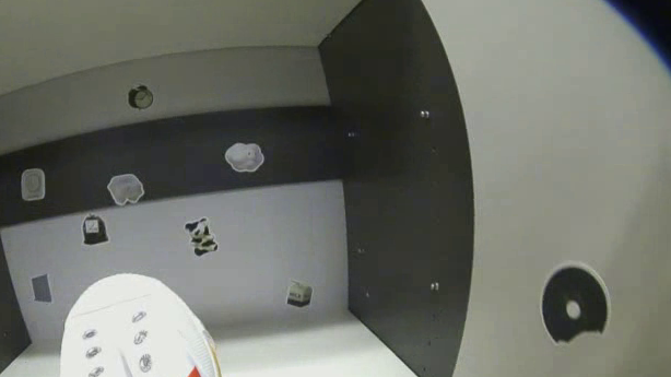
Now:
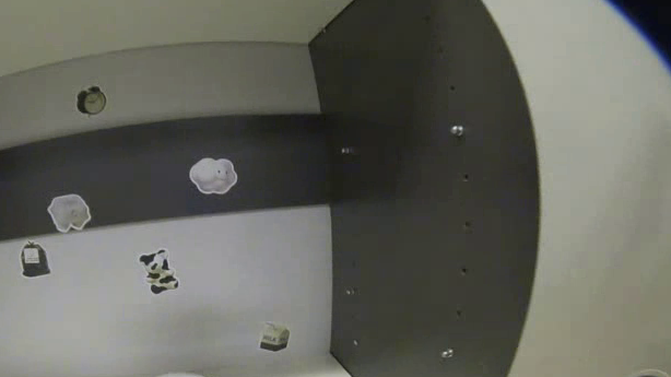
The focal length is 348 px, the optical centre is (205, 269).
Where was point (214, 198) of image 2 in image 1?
[246, 175]
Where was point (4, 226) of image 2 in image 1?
[67, 202]
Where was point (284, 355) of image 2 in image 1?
[308, 310]
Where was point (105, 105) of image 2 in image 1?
[152, 101]
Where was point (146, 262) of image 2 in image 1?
[191, 229]
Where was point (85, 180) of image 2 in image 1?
[137, 163]
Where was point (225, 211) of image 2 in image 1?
[256, 186]
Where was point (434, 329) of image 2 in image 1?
[424, 269]
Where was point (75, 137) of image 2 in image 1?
[127, 127]
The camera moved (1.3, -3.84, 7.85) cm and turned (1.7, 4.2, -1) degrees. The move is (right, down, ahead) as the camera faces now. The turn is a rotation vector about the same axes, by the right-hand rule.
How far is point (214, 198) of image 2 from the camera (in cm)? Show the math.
In image 1: (246, 175)
Lens distortion: too large to triangulate
Estimated depth ≈ 36.8 cm
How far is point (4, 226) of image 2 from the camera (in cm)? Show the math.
In image 1: (67, 202)
Lens distortion: too large to triangulate
Estimated depth ≈ 35.3 cm
